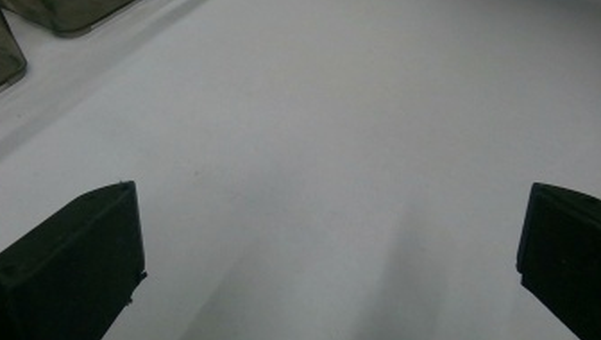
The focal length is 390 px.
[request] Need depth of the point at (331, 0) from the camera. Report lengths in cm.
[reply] Around 25.0 cm.
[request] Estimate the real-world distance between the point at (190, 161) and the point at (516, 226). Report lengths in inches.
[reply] Around 5.3 in.
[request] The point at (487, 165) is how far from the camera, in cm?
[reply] Around 17.7 cm.
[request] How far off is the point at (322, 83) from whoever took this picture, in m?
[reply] Around 0.197 m.
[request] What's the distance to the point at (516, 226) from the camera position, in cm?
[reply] Around 15.8 cm.
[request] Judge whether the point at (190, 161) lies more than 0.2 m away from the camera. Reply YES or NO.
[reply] NO.
